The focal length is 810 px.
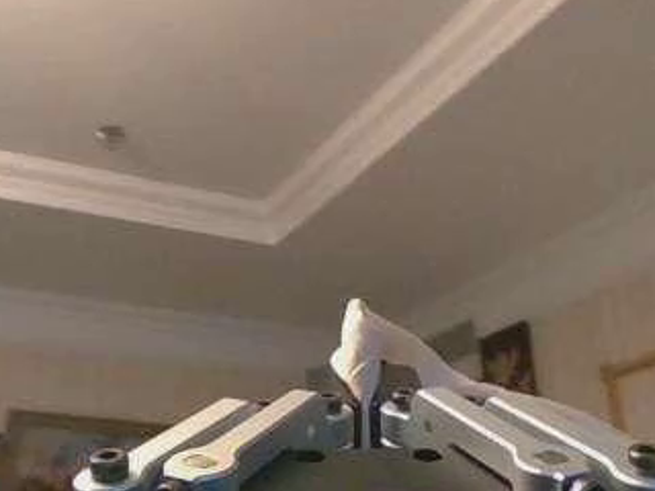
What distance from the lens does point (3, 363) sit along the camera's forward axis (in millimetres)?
3093

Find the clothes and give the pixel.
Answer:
(369, 342)

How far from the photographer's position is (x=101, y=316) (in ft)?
10.806

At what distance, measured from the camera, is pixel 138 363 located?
3349mm

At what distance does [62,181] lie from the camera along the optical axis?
97.19 inches

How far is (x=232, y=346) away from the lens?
3560 millimetres
